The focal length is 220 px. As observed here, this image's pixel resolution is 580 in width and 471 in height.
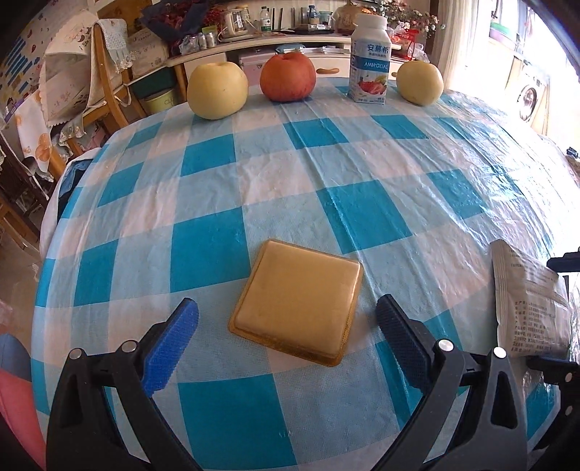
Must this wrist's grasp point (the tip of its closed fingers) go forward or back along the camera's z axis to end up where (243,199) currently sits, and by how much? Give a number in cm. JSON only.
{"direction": "forward", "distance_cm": 3.3}

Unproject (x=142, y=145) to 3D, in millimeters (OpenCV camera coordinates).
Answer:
(-195, -124, 237)

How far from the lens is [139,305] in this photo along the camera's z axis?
11.9cm

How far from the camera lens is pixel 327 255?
0.406 feet

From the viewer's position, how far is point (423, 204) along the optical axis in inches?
5.95

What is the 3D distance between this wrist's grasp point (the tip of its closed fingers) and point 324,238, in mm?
43

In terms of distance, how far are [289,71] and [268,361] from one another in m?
0.290

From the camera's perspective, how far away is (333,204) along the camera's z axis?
155 mm

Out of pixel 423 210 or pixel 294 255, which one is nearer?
pixel 294 255

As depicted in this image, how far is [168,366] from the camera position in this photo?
71mm

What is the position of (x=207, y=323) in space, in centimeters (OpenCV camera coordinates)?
(-4.5, 4.9, 11.3)

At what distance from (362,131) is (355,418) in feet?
0.811

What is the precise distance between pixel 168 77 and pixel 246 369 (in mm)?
1491

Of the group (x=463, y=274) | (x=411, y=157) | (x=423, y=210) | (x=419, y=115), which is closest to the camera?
(x=463, y=274)

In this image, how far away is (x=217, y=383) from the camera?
9.4 cm

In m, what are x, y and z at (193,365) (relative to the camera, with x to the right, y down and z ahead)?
(-0.051, 0.071, 0.100)

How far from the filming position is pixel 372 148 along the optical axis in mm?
192

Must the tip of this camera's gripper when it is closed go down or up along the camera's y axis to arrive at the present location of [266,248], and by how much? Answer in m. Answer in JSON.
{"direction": "up", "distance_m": 0.028}

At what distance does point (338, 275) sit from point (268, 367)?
0.061 m

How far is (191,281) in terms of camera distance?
128 mm

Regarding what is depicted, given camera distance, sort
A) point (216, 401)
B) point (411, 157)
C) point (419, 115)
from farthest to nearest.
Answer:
1. point (419, 115)
2. point (411, 157)
3. point (216, 401)

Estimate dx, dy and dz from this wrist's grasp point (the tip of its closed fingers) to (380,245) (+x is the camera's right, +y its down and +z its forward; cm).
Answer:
(6.1, -2.9, 0.4)

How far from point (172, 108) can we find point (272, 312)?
37.6cm

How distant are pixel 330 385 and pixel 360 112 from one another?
0.280 meters

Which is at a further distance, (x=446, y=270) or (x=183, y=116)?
(x=183, y=116)

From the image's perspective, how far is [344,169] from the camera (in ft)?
0.577

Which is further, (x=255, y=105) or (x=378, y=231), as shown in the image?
(x=255, y=105)
